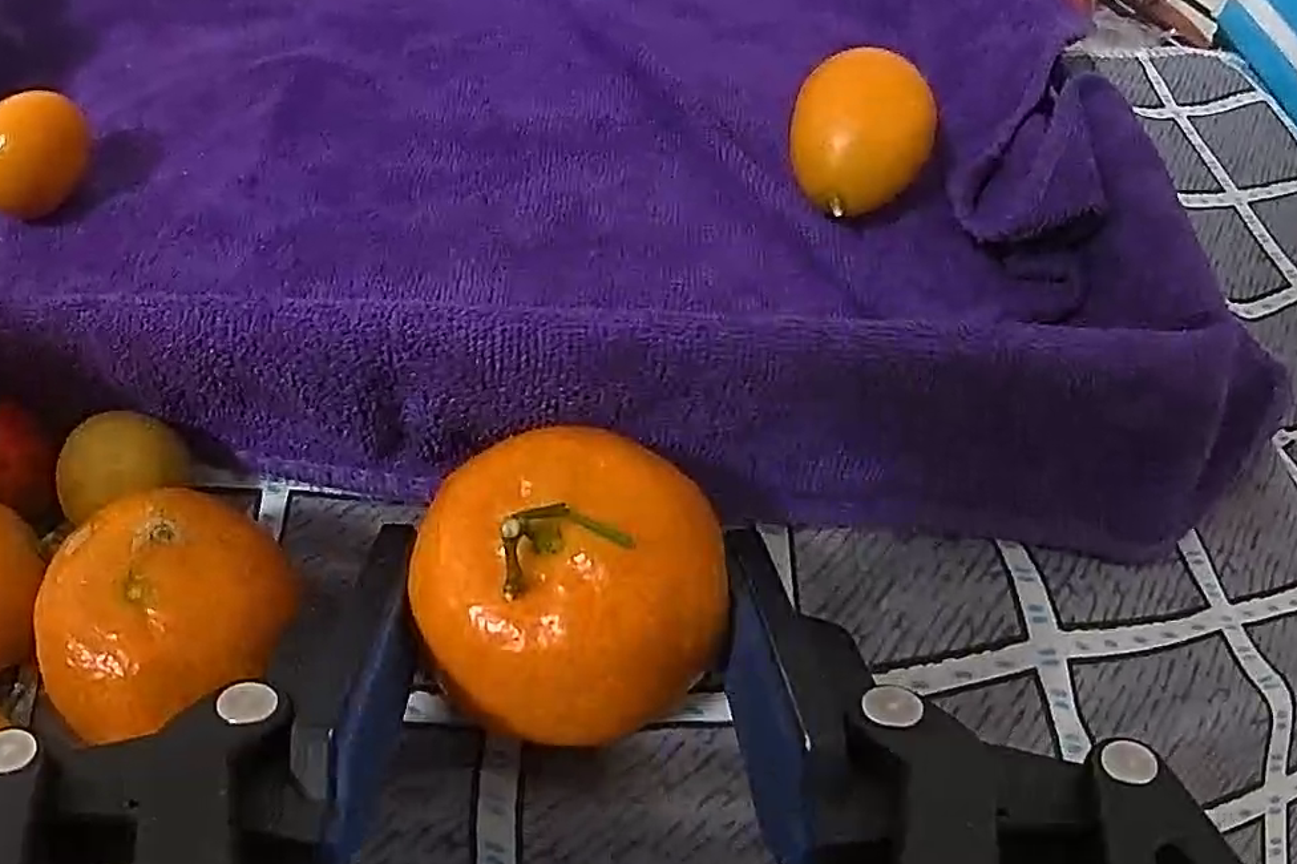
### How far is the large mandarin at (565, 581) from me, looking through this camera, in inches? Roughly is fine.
approx. 4 in

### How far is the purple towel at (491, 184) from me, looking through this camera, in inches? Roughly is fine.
approx. 7 in

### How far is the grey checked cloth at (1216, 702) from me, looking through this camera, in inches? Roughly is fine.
approx. 4 in

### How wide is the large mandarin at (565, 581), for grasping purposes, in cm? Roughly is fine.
approx. 4 cm

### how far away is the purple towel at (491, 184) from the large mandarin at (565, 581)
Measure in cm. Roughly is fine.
approx. 11 cm

